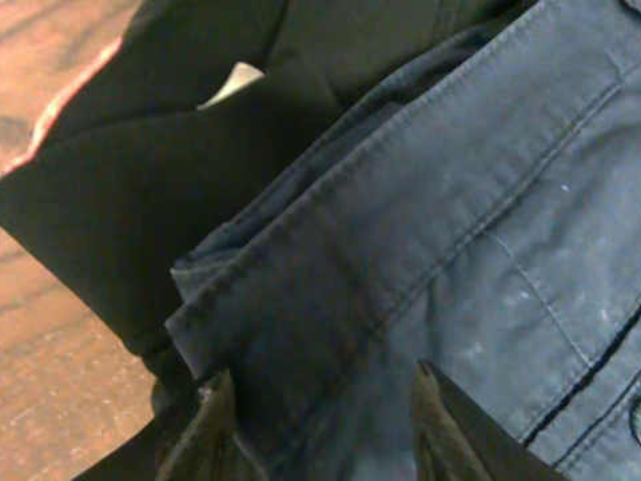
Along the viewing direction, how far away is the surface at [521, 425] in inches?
5.1 inches.
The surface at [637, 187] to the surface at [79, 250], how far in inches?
About 7.2 inches, straight-line.
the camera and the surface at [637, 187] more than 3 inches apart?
Yep.
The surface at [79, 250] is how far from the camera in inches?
Looks like 5.2 inches.
